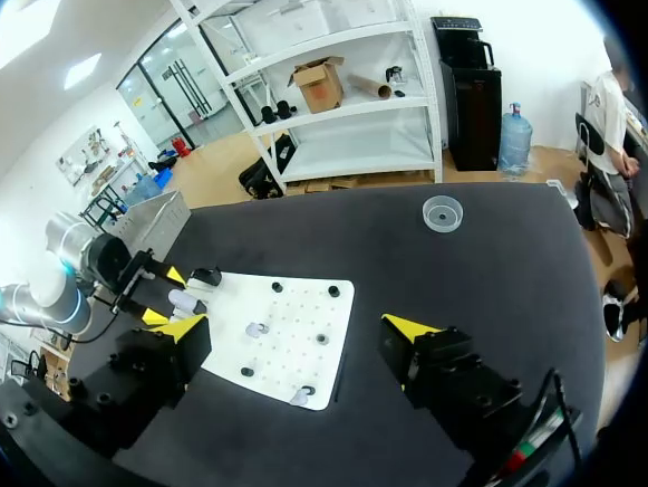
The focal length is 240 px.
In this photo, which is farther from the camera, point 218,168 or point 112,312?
point 218,168

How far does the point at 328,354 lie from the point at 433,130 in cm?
127.3

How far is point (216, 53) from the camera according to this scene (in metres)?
1.941

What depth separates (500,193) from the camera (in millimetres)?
300

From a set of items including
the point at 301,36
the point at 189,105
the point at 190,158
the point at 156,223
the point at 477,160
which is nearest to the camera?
the point at 156,223

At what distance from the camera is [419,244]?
0.299 metres

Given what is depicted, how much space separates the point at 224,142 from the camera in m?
3.230

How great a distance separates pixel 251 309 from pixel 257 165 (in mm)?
1876

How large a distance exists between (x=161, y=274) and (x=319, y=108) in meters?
1.181

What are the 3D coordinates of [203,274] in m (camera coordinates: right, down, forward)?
(-0.195, 0.052, 0.348)

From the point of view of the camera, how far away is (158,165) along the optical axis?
329.0 cm

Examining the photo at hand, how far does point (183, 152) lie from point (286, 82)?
320.8 cm

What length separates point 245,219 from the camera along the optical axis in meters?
0.452

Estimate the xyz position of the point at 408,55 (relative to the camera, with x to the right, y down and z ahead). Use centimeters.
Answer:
(59.6, -121.8, 110.8)

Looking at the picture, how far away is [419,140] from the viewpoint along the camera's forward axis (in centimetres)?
145.2

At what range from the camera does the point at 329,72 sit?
1.008 metres

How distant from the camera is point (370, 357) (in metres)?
0.229

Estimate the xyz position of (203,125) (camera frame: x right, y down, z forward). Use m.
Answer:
(-1.989, -1.991, 3.236)

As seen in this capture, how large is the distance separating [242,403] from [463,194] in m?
0.429

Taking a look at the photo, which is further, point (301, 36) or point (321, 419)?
point (301, 36)

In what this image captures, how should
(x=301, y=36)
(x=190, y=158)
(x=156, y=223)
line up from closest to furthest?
(x=156, y=223)
(x=301, y=36)
(x=190, y=158)

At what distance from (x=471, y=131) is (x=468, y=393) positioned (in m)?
1.530

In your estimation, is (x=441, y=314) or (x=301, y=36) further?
(x=301, y=36)
